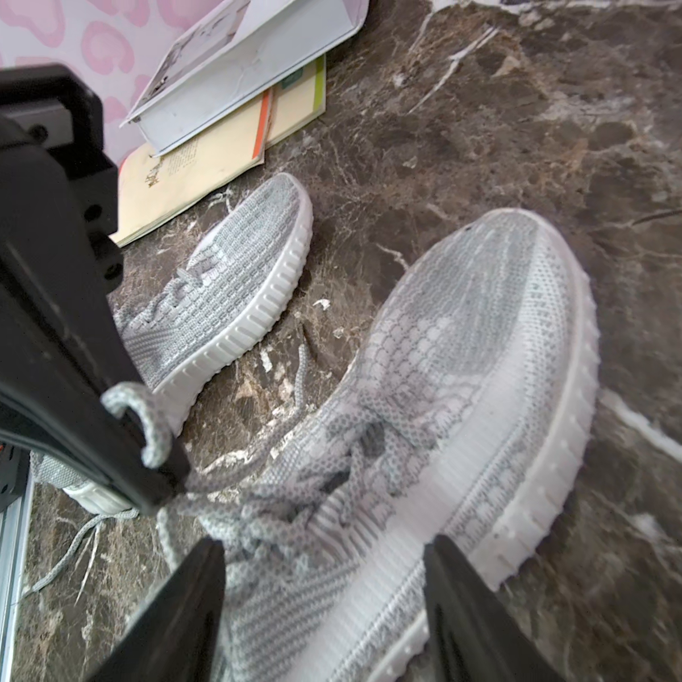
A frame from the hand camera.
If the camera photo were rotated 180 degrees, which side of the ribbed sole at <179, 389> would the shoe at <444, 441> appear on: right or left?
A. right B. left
B
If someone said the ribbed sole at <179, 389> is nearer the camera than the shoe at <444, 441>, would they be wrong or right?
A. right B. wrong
B
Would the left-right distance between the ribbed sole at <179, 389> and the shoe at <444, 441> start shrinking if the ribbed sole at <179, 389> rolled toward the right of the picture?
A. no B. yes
B
